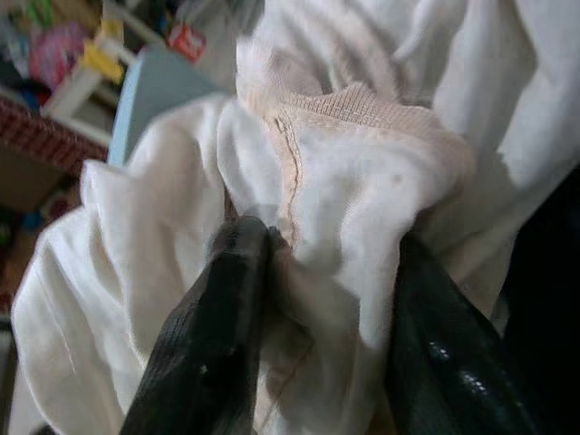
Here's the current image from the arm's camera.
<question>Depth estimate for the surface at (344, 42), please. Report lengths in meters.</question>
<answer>The camera is 0.099 meters from the surface at (344, 42).</answer>
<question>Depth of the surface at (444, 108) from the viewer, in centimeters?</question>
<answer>Roughly 8.9 centimeters from the viewpoint.</answer>
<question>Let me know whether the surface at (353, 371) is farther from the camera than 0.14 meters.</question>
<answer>No</answer>
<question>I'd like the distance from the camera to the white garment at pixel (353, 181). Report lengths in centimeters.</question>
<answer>Looks like 7.8 centimeters.</answer>
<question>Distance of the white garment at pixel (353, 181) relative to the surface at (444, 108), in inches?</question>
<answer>The distance is about 1.2 inches.</answer>
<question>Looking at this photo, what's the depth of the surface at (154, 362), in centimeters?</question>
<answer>I'd estimate 6.2 centimeters.</answer>
